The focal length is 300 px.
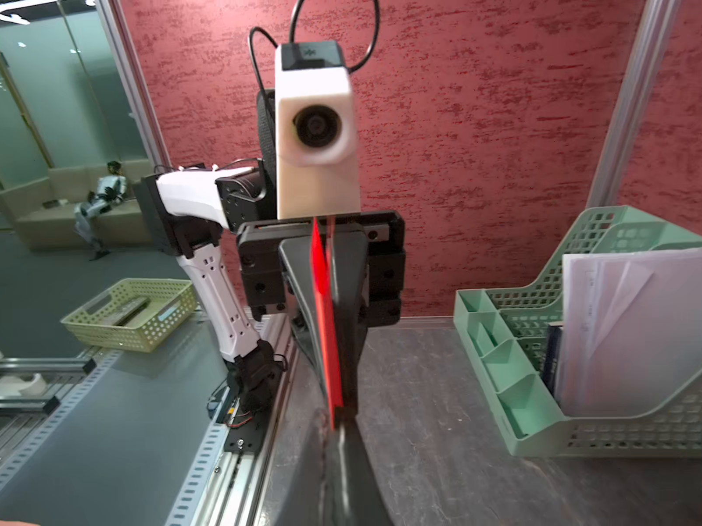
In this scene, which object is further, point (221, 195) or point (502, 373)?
point (502, 373)

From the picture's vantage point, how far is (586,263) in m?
0.449

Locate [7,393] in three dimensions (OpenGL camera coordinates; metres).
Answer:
(-0.816, -0.290, -0.645)

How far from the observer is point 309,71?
4.70 inches

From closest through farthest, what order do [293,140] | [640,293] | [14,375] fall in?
[293,140]
[640,293]
[14,375]

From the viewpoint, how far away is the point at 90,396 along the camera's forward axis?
643mm

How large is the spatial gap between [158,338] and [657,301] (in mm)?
1004

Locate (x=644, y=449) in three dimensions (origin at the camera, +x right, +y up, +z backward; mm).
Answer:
(456, -271, -498)

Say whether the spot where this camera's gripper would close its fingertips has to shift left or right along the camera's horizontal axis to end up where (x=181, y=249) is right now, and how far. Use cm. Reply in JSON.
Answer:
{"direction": "left", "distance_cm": 25.9}

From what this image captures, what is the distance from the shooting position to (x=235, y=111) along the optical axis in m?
0.653

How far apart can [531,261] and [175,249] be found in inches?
32.12

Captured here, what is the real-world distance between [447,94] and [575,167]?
0.330 m

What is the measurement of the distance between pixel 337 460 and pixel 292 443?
1.814ft

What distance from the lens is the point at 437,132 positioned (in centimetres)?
66.0

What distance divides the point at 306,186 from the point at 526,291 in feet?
2.452

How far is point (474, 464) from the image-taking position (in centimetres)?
50.4

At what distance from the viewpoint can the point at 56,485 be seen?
490 millimetres

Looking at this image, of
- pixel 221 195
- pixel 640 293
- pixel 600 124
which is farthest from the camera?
pixel 600 124

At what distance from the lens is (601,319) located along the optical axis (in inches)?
18.03

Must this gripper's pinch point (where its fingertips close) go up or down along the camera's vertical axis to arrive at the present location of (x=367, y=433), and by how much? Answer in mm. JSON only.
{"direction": "down", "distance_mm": 245}

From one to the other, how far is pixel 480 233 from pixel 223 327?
0.631 m

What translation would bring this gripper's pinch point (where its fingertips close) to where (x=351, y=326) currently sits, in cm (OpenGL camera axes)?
(0.6, 2.4, -3.0)

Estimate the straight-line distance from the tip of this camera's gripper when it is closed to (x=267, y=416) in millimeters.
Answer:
563

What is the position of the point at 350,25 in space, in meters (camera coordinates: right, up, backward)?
(-0.003, 0.437, -0.574)

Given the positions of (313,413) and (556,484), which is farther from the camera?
(313,413)

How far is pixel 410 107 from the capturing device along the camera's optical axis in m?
0.639

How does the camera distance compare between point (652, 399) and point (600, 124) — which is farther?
point (600, 124)
